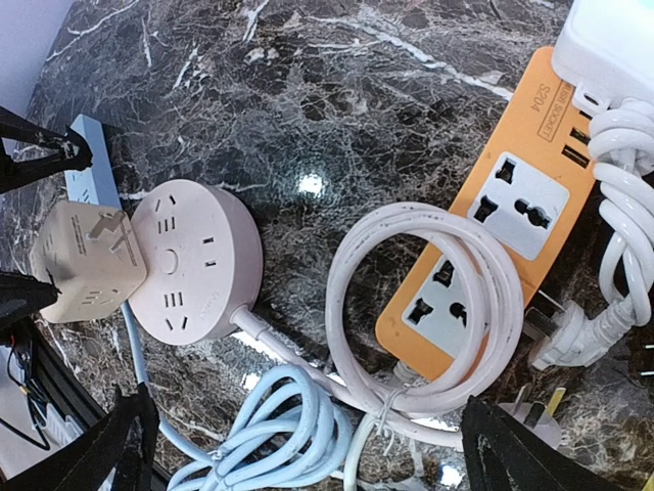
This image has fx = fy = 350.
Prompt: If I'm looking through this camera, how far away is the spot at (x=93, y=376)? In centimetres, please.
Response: ~27.4 cm

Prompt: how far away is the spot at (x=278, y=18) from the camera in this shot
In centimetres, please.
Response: ~21.2 cm

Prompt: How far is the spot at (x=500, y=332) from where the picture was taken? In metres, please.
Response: ~0.112 m

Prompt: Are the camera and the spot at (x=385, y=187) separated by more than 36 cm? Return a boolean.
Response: false

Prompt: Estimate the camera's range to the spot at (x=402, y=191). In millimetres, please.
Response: ~173 mm

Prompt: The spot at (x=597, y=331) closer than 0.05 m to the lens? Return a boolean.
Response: false

